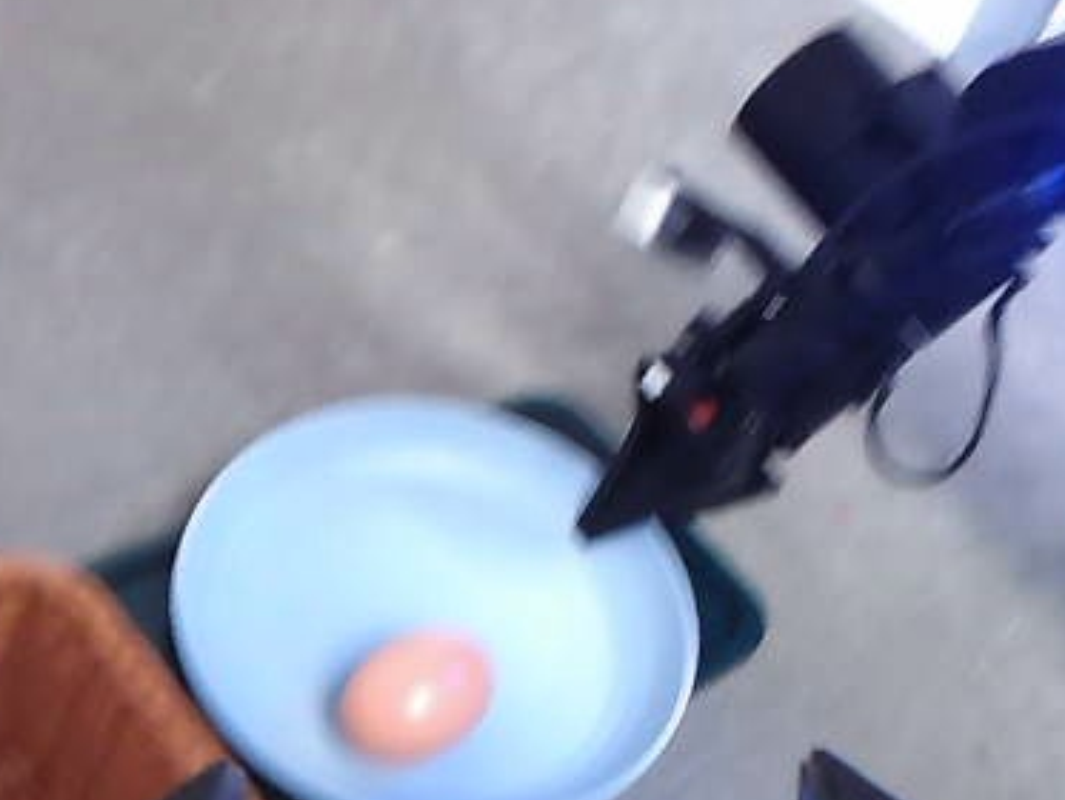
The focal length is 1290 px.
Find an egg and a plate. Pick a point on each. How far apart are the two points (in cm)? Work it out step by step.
Egg: at (415, 698), depth ≈ 46.8 cm
Plate: at (449, 510), depth ≈ 57.6 cm
Gap in the image plane ≈ 6.6 cm
Depth gap = 57.6 - 46.8 = 10.8 cm
Distance = sqrt(gap in the image plane^2 + depth gap^2) = sqrt(6.6^2 + 10.8^2) = 12.7 cm
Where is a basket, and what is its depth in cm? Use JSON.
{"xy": [21, 707], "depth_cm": 43.6}
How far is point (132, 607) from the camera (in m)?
0.495
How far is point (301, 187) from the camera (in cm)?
70.7
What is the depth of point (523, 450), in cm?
60.2
